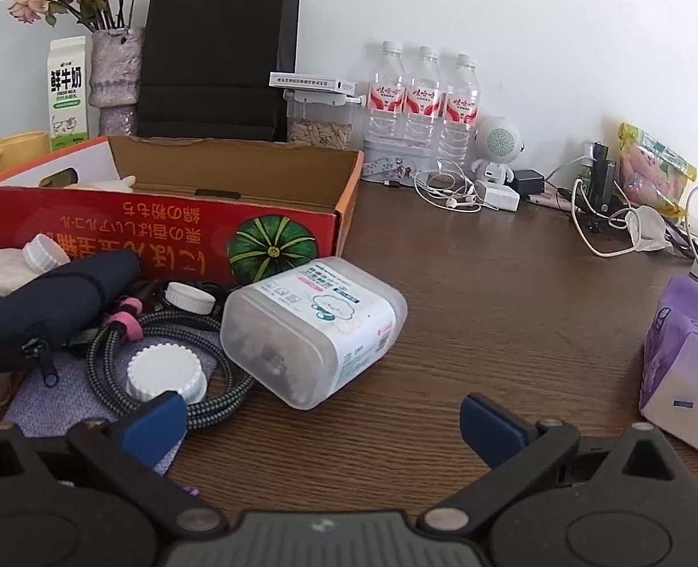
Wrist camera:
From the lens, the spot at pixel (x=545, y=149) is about 70.3 cm away.
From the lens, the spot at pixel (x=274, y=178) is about 47.1 cm away.
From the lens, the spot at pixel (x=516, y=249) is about 45.4 cm away.
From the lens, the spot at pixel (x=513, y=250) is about 45.3 cm away.
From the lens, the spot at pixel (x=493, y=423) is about 10.3 cm away.
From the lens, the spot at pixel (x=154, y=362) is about 18.8 cm away.
